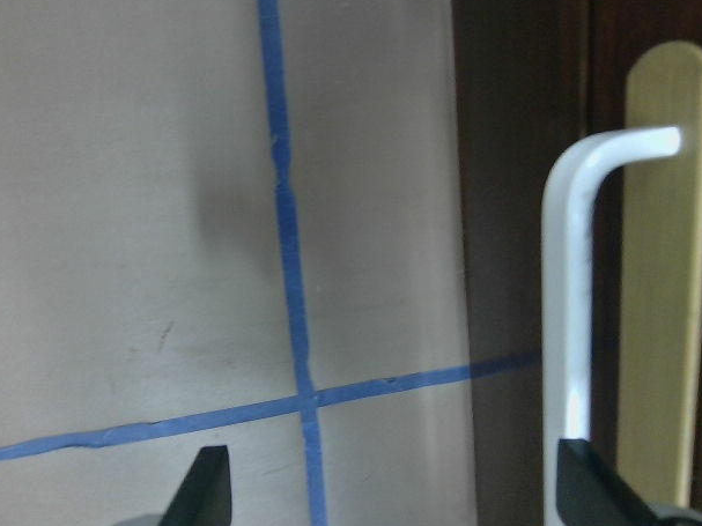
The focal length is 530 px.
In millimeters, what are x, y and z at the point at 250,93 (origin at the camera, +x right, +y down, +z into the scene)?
(-50, -85, 267)

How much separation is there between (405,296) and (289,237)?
7.6 centimetres

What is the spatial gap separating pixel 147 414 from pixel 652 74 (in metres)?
0.277

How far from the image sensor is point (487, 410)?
0.310 m

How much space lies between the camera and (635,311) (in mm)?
171

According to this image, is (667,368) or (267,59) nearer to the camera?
(667,368)

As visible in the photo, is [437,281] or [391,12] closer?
[391,12]

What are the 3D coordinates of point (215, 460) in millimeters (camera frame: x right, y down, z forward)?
(-34, 50, 135)

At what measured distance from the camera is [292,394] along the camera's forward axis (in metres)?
0.307

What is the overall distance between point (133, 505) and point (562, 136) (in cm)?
28.9

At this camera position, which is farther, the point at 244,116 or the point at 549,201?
the point at 244,116

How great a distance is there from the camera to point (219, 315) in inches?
11.30

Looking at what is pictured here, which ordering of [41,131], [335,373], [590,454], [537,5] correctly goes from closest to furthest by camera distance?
1. [590,454]
2. [537,5]
3. [41,131]
4. [335,373]

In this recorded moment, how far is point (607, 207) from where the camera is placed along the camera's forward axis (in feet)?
0.568

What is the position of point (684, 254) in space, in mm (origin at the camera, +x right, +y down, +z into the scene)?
(96, -2, 154)

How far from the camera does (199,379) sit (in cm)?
29.2

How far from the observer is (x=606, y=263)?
0.176 metres

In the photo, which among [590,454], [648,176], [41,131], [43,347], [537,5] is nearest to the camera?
[590,454]

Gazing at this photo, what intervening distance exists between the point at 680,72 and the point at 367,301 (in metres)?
0.192

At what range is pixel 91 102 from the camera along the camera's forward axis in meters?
0.252

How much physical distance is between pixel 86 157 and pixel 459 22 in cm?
19.4

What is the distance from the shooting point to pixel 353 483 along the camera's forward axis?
0.328 m

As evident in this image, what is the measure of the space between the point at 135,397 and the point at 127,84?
16.0 cm
